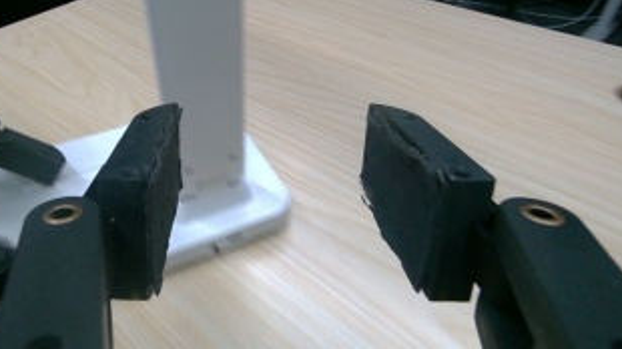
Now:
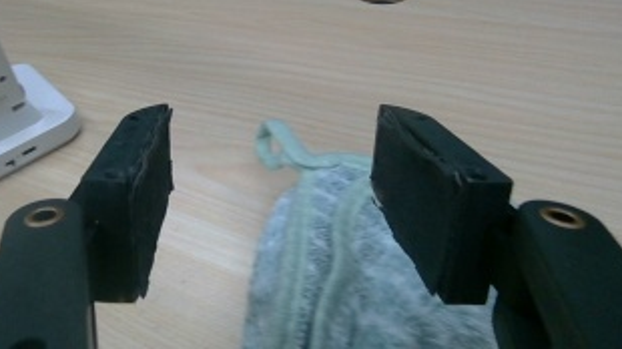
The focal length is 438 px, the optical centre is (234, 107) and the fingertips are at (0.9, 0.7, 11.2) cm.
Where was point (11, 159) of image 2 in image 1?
[214, 241]
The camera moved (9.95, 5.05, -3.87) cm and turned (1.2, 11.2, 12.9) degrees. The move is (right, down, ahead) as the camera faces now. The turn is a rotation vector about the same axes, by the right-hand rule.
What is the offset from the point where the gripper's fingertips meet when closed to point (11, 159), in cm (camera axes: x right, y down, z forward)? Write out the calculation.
Match in image 1: (214, 241)
Lens distortion: small
Without the rotation = (214, 241) rotated by (-1.2, -11.2, -12.9) degrees = (159, 265)
Disparity in x = 159 - 11 = 148 px
Pixels from centre = 159 - 234 = -75 px
Depth = (focal length · move right - pixels from centre · move ahead) / disparity = (438 · 9.95 - (-75) · (-3.87)) / 148 = (4358.1 - 290.25) / 148 = 4067.85 / 148 = 27.5 cm
Right of the camera = (x - centre x) · depth / focal length = (11 - 234) · 27.5 / 438 = -14.0 cm
Down from the camera = (y - centre y) · depth / focal length = (159 - 107) · 27.5 / 438 = 3.3 cm
From the fingertips = (right, down, depth) - fingertips = (-14.0, 3.3, 27.5) - (0.9, 0.7, 11.2) = (-14.9, 2.6, 16.3) cm
Would closing now pinch that exact spot? no
